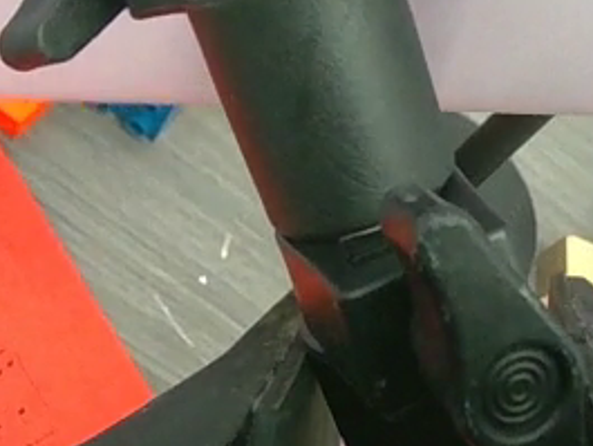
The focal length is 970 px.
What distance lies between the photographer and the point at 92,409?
13.04 inches

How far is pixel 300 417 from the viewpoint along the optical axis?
0.110 metres

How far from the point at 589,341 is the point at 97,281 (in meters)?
0.265

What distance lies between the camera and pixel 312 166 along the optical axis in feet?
0.353

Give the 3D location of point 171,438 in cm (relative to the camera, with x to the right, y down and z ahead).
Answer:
(-1.1, 1.9, 8.9)

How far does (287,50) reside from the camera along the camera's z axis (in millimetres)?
103

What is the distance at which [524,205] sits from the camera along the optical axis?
42.9 centimetres

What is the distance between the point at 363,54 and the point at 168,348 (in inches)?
10.31

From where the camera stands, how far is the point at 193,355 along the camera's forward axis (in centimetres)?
35.6

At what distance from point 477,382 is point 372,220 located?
0.023m

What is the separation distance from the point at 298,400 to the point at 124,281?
0.844 feet

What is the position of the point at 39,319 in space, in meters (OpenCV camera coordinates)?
(-0.082, 0.031, 0.337)

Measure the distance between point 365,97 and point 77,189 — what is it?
0.904 ft

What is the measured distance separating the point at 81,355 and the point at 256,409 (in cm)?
25.2

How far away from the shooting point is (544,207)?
45.5cm

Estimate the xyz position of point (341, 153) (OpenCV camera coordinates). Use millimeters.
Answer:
(5, -8, 106)

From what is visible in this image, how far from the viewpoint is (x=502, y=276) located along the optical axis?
0.096 metres

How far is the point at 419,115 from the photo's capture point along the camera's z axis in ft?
0.355
